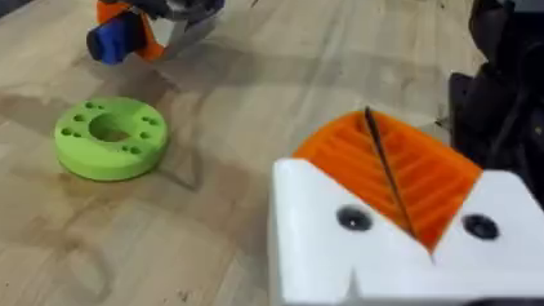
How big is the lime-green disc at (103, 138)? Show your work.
Actual span ≈ 8.7 cm
Edge pixels: (54, 138), (166, 138)
Span in the image = 166 - 54 = 112 px
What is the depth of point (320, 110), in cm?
49.8
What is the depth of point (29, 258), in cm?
30.6
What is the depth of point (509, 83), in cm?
42.3
